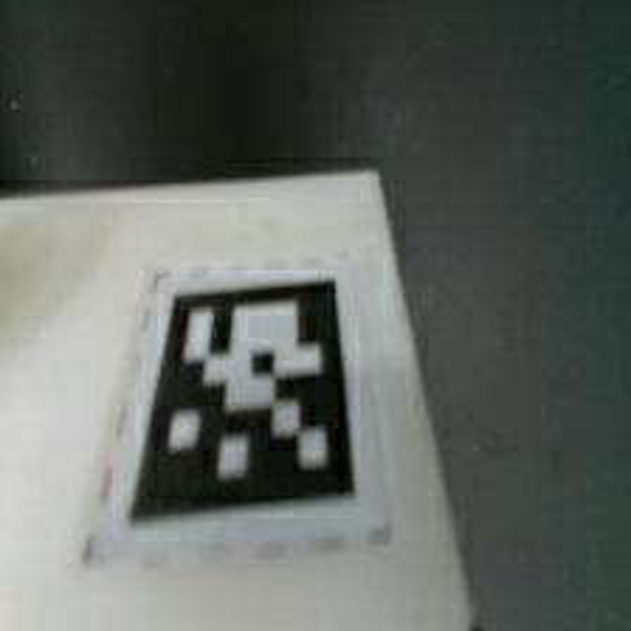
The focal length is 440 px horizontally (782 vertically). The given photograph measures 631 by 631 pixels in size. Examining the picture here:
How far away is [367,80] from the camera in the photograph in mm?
122

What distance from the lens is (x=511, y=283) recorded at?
14.3 cm

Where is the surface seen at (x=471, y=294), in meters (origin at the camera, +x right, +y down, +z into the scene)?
(0.049, -0.003, 0.145)

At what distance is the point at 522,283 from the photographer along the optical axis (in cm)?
14.3

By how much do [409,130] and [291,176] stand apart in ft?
0.114

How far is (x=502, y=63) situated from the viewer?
12.1 cm

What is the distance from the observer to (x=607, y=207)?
0.135 m

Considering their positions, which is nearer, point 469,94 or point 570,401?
point 469,94

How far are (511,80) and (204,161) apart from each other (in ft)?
0.286

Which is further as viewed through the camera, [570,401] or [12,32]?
[570,401]

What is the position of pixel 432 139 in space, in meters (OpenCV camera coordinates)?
(0.032, -0.028, 0.128)

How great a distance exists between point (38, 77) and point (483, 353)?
143mm

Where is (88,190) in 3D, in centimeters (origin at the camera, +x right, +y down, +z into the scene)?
(-6.8, -2.0, 13.1)

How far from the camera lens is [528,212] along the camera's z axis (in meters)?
0.135

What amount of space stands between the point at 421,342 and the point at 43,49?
0.121 meters

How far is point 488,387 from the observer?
0.515 feet

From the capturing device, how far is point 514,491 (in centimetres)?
17.4

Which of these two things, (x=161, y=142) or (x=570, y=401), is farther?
(x=570, y=401)

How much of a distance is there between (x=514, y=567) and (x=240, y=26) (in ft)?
0.529

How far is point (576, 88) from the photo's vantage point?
124mm
